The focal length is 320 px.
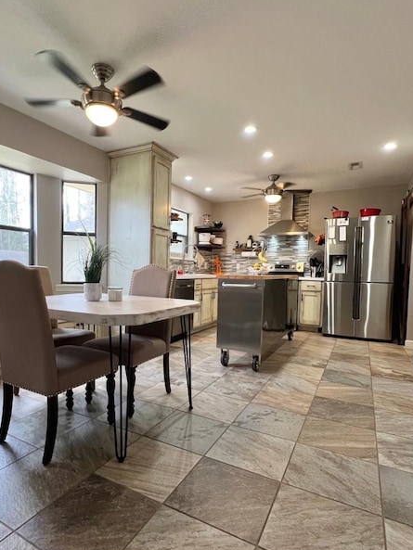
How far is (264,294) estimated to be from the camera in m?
3.25

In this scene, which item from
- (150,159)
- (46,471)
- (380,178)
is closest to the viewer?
(46,471)

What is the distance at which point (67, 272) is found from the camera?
4.10 m

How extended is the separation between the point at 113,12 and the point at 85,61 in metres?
0.53

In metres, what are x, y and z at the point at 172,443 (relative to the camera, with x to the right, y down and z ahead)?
(-0.21, 1.00, 1.80)

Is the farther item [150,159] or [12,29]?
[150,159]

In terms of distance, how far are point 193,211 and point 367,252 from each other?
318cm

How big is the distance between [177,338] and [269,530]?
236 cm

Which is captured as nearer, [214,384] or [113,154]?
[214,384]

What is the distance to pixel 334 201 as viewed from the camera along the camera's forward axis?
6.15 m

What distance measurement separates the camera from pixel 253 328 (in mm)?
3271

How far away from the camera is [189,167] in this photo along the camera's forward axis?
482 centimetres

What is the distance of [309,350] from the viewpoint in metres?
4.32

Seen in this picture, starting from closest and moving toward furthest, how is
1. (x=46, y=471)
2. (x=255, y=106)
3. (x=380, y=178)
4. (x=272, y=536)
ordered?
(x=272, y=536) → (x=46, y=471) → (x=255, y=106) → (x=380, y=178)

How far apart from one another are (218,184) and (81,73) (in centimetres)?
346

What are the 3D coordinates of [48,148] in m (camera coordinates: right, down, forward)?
(-1.74, -1.37, 3.36)

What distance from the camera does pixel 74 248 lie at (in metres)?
4.13

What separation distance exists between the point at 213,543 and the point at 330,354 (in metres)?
3.32

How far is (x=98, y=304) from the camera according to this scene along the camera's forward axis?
1923mm

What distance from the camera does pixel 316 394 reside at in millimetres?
2704

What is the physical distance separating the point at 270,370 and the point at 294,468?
169 centimetres

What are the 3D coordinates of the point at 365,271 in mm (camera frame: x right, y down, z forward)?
(2372, -36, 5030)

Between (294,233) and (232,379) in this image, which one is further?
(294,233)
